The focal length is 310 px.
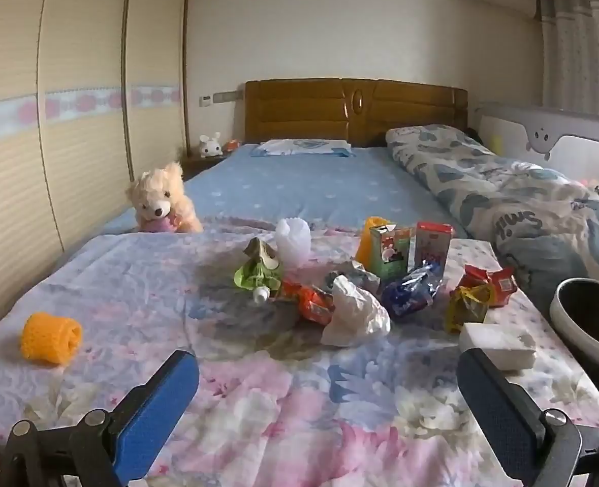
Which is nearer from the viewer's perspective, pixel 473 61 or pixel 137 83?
pixel 137 83

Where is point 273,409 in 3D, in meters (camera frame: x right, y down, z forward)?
(-0.024, 0.139, 0.238)

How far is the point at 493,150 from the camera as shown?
5.812 ft

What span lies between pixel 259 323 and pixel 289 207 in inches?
27.72

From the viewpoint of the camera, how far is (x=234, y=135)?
250.4cm

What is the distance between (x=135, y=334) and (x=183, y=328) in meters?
0.06

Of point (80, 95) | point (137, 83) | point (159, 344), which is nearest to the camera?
point (159, 344)

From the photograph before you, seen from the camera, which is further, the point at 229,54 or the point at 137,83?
the point at 229,54

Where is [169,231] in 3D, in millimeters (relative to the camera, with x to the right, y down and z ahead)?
(-288, -30, 656)

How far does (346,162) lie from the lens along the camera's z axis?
5.676 feet

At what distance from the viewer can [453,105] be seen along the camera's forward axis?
6.857 ft

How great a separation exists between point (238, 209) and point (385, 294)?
2.531 ft

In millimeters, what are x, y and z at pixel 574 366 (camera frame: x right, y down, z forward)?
(299, 131, 223)

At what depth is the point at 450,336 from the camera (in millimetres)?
307

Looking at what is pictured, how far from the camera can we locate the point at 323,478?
0.17 meters

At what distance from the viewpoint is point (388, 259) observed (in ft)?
1.27

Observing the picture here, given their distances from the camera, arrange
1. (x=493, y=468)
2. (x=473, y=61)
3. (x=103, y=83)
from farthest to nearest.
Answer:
1. (x=473, y=61)
2. (x=103, y=83)
3. (x=493, y=468)

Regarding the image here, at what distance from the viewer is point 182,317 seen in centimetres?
36.5

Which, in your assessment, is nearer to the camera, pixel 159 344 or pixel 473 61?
pixel 159 344

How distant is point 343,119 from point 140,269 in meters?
2.14

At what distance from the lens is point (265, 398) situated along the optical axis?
24.9 centimetres

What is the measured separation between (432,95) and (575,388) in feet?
7.96

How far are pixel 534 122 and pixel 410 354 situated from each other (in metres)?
1.65
